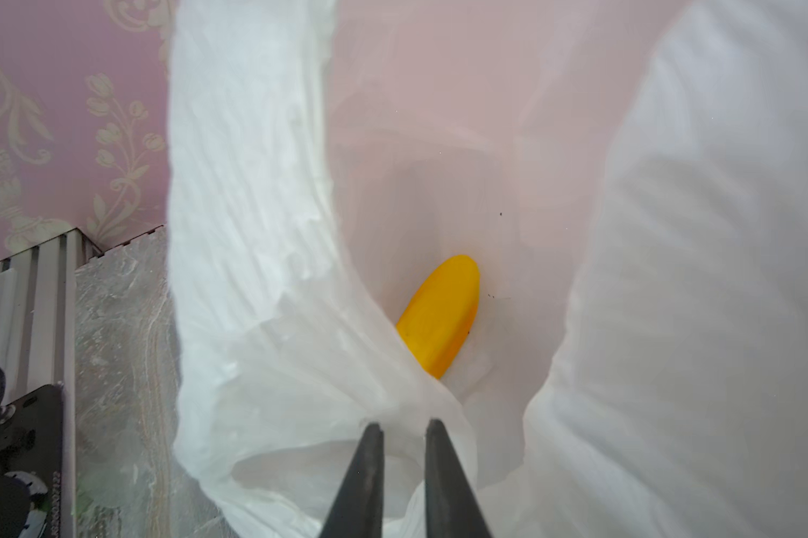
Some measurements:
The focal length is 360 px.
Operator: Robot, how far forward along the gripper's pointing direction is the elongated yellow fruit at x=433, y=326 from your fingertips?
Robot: 16.8 centimetres
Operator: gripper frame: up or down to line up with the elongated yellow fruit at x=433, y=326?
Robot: down
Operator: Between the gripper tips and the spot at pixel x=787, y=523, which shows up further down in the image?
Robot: the spot at pixel x=787, y=523
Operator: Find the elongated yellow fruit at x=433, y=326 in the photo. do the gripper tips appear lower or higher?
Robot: lower
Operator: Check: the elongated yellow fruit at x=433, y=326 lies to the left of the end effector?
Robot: no
